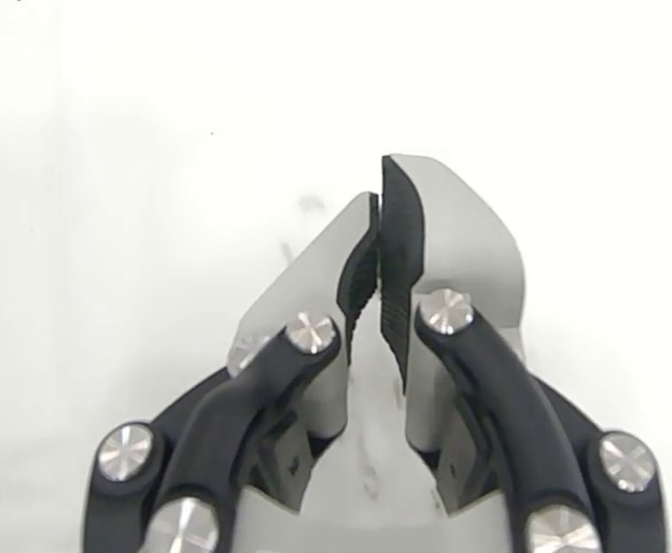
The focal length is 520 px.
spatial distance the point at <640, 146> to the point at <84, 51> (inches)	7.5
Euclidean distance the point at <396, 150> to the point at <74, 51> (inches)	4.6
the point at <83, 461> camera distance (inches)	5.8
